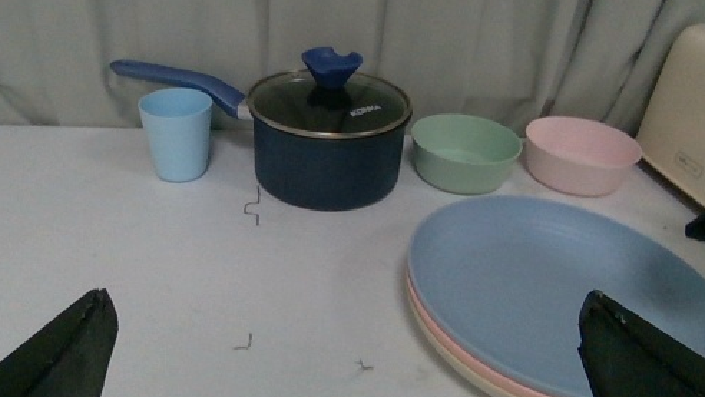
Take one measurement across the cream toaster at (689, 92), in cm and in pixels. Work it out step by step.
Actual size ≈ 18.1 cm
Endpoints: (689, 27), (689, 195)
Size in pixels = 195 − 27 = 168 px
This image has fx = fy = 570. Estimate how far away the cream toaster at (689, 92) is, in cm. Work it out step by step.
Distance from the camera = focal length × actual size / size in pixels = 570 × 18.1 / 168 = 61.4 cm
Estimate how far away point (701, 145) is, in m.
0.581
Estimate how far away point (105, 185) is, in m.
0.612
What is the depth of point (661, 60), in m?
0.643
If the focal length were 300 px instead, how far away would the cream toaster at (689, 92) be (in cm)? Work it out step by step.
Distance from the camera = focal length × actual size / size in pixels = 300 × 18.1 / 168 = 32.3 cm
